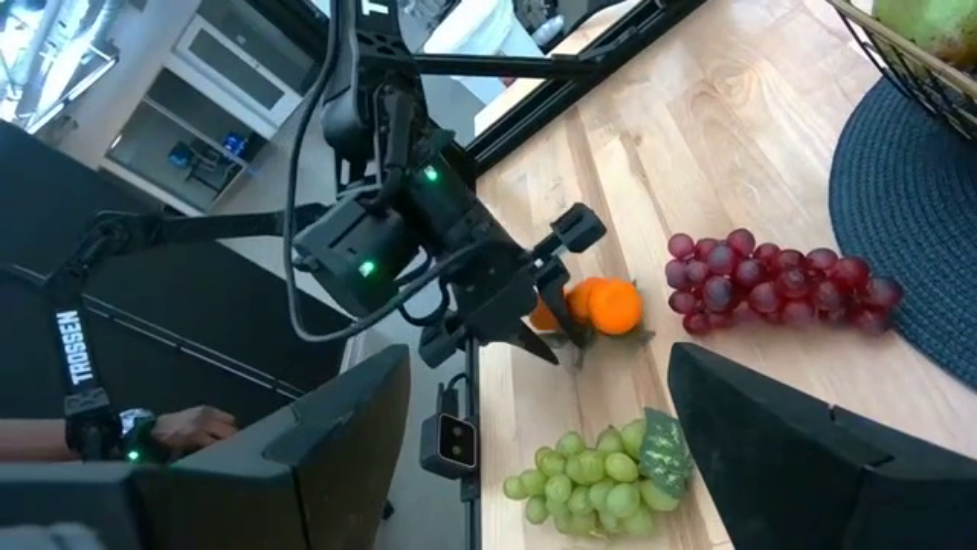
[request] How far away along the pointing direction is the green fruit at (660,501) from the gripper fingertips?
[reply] 13.0 cm forward.
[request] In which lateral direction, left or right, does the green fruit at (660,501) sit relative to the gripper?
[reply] Right, I think.
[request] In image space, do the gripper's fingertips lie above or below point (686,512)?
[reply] The gripper's fingertips appear above point (686,512) in the photo.
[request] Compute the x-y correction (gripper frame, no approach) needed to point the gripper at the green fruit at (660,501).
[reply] It's 9.0 cm right and 17.1 cm down.
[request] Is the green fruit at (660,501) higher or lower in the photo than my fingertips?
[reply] In the photo, the green fruit at (660,501) appears lower than the fingertips.
